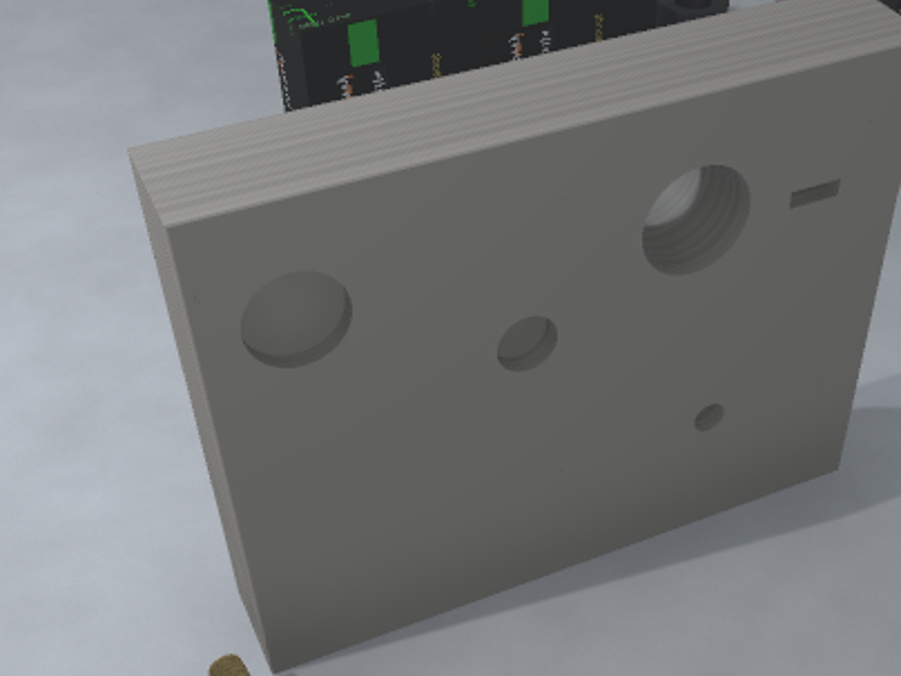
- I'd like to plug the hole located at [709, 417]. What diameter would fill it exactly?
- 1 cm
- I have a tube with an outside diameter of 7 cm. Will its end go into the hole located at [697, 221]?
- nope
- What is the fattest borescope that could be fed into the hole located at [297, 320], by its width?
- 3 cm
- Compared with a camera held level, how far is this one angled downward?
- 38°
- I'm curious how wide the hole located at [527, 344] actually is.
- 2 cm
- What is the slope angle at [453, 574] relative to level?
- 90°
